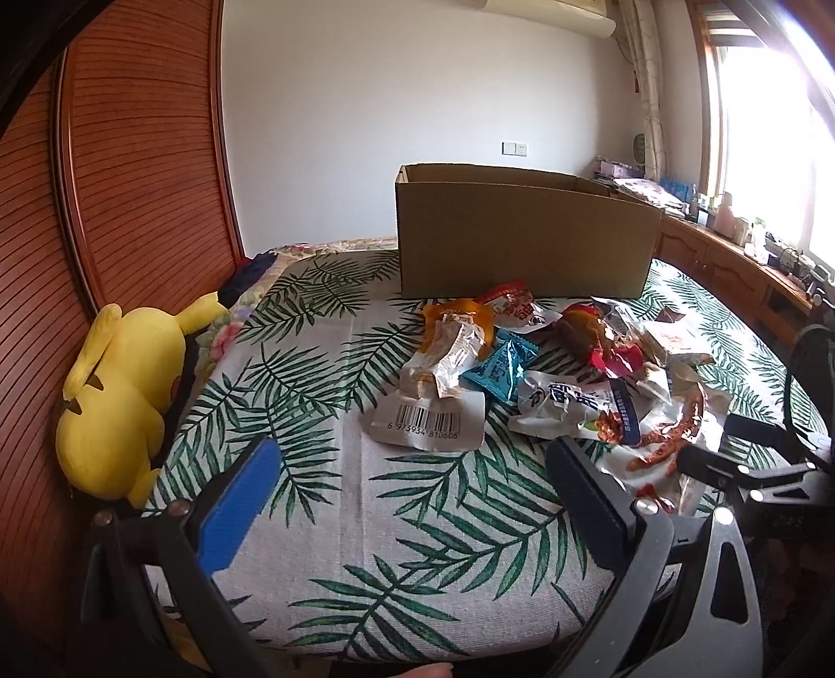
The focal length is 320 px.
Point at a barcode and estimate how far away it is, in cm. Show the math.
Position in the image: (410, 415)
Opposite edges: (397, 415), (459, 424)
Span in the image = √((459 - 397)² + (424 - 415)²) = 63 px
Actual span ≈ 3.8 cm
Distance = focal length × actual span / span in the image = 320 × 3.8 / 63 = 19.3 cm
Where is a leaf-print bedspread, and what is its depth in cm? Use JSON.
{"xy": [378, 552], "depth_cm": 13.2}
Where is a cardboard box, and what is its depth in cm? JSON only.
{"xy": [474, 227], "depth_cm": 28.5}
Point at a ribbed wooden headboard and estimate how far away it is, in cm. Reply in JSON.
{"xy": [157, 245], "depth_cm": 61.1}
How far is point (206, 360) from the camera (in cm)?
57.3
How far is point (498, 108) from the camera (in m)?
1.56
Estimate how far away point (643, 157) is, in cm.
154.1
